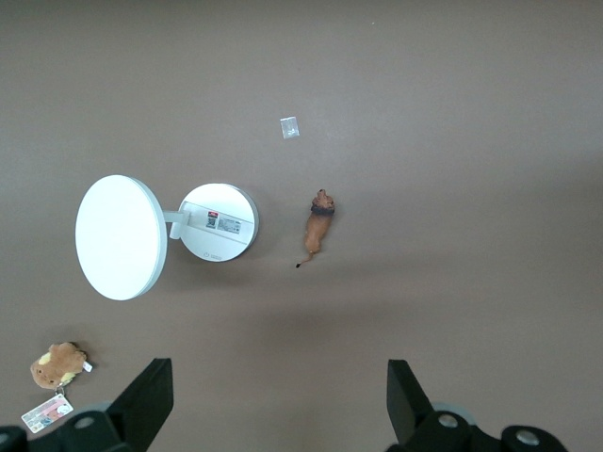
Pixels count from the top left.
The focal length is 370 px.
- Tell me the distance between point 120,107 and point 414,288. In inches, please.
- 21 in
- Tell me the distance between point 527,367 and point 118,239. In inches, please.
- 24 in
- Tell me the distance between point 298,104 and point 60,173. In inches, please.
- 16 in
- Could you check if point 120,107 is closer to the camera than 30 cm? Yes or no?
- no
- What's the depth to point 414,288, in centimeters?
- 58 cm
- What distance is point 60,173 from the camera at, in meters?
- 0.58 m
